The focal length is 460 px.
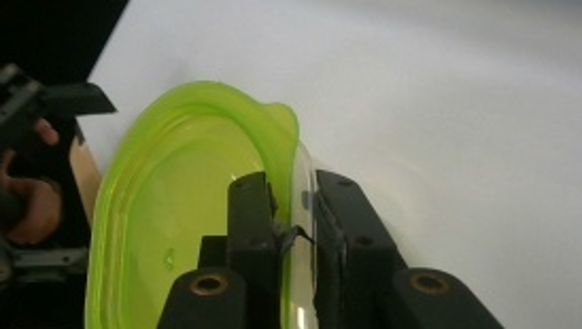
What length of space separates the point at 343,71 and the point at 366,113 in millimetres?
29

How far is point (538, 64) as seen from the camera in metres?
0.153

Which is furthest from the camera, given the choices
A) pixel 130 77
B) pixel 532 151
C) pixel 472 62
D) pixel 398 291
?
pixel 130 77

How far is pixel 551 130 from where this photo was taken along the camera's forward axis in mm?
144

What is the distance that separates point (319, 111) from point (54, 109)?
0.551ft

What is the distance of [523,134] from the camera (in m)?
0.149

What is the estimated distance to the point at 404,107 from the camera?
183mm

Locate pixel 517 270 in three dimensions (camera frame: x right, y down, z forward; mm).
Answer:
(64, 31, 137)

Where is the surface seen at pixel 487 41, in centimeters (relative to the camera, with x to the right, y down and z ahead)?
(6.8, -4.3, 16.8)

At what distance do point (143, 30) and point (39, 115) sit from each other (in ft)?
0.495

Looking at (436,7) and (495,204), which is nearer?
(495,204)

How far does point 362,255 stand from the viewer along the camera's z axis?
0.079 metres

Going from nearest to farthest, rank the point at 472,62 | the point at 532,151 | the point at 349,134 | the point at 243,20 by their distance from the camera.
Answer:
1. the point at 532,151
2. the point at 472,62
3. the point at 349,134
4. the point at 243,20

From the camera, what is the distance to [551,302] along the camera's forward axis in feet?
0.421

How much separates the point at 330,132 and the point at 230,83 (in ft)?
0.301

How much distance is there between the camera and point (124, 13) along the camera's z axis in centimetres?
43.7

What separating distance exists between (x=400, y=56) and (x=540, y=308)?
0.107 metres

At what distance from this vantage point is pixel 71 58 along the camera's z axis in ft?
1.929

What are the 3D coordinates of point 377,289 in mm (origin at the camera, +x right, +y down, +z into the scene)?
(15, 22, 80)

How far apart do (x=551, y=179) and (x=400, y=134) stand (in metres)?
0.055

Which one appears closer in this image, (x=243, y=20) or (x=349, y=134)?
(x=349, y=134)

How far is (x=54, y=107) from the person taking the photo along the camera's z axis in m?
0.270

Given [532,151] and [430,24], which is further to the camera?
[430,24]
